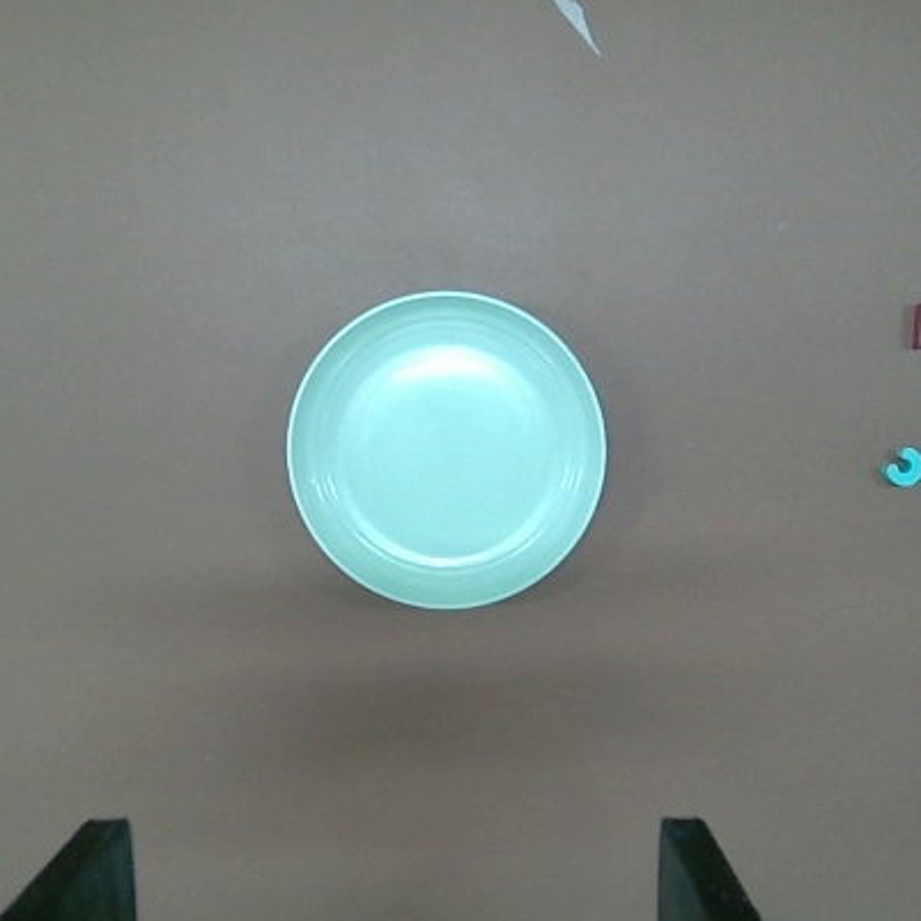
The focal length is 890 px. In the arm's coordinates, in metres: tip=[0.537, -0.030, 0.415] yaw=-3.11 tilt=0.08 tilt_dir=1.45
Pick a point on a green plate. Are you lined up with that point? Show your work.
Green plate: at (444, 451)
Where the gripper would land: (447, 489)
Gap right in the picture ≈ -0.001 m
Gap up in the picture ≈ 0.025 m
Picture right, in the arm's axes = (cos(yaw), sin(yaw)) = (cos(-3.11), sin(-3.11)) = (-1.000, -0.032)
Picture up, in the arm's axes = (-sin(yaw), cos(yaw)) = (0.032, -1.000)
Move = gap right × picture right + gap up × picture up = -0.001 × (-1.000, -0.032) + 0.025 × (0.032, -1.000) = (0.002, -0.025) m
New position = tip + move = (0.537, -0.030) + (0.002, -0.025) = (0.539, -0.055) m
Distance to move = √(0.002² + (-0.025)²) = 0.025 m
Lined up (within 0.02 m)? 0.025 ≥ 0.02, so no
